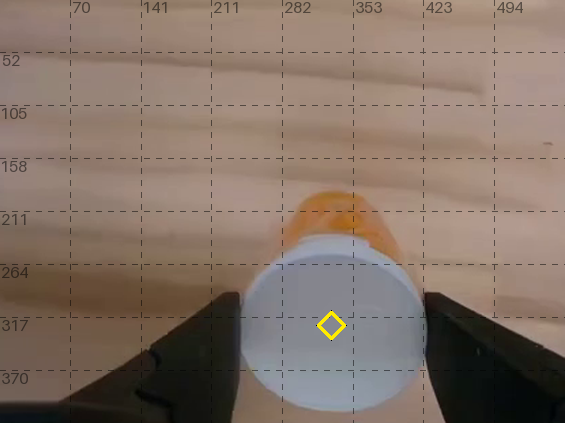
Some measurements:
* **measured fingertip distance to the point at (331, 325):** 0.2 inches.
